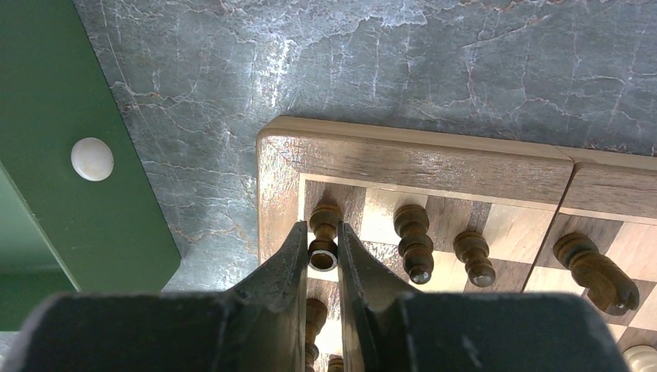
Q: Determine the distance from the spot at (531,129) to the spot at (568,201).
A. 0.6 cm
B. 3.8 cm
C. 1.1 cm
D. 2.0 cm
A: B.
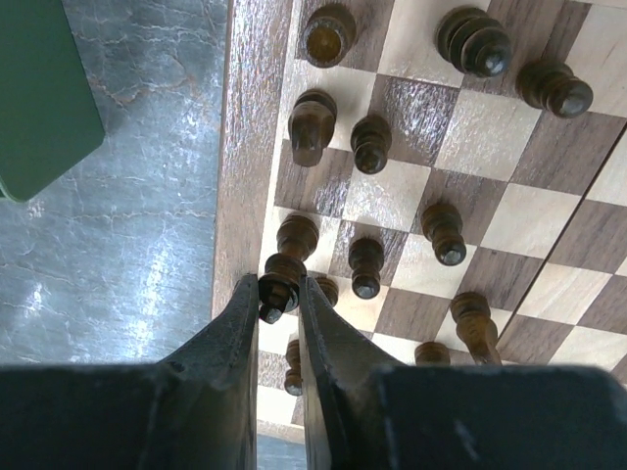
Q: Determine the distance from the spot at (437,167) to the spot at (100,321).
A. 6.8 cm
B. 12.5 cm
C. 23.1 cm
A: C.
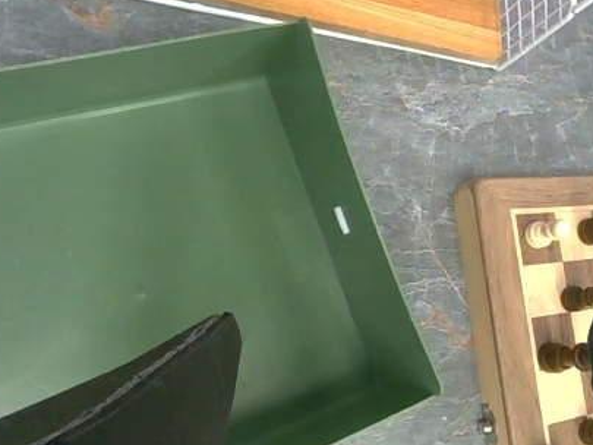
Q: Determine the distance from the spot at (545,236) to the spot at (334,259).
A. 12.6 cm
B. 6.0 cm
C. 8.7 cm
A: A.
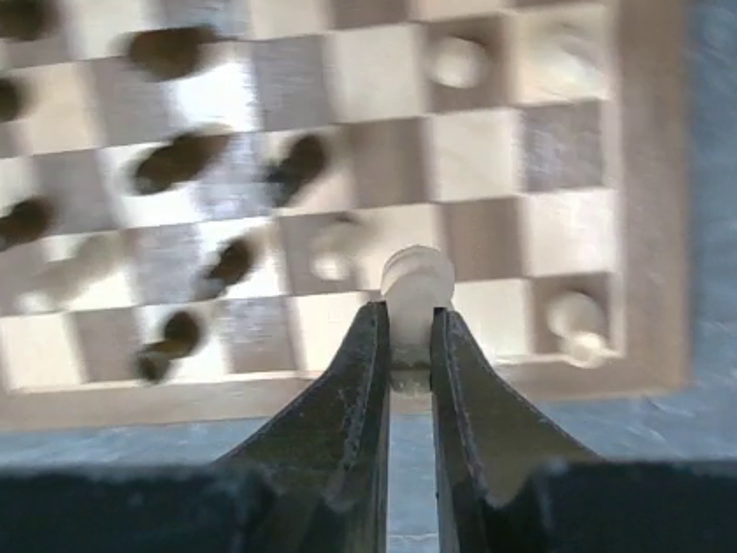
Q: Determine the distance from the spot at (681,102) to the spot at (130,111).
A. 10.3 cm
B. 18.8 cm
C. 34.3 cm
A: B.
